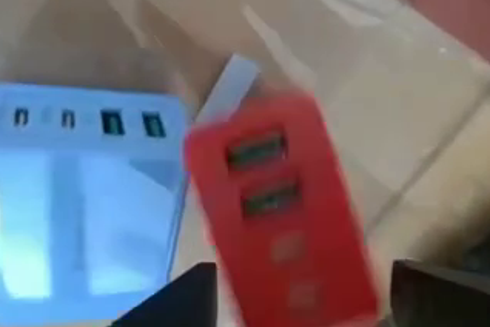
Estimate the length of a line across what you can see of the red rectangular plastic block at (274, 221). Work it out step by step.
True span ≈ 3.0 cm
Edges: (215, 242), (347, 197)
Apparent span = √((347 - 215)² + (242 - 197)²) = 139 px
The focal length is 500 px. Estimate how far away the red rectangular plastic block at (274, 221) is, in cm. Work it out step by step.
Depth = focal length · true span / apparent span = 500 · 3.0 / 139 = 10.8 cm
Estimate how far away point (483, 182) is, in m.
0.204
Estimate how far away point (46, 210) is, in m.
0.099
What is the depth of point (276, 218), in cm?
10.3
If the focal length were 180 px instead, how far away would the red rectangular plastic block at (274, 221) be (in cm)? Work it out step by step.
Depth = focal length · true span / apparent span = 180 · 3.0 / 139 = 3.9 cm
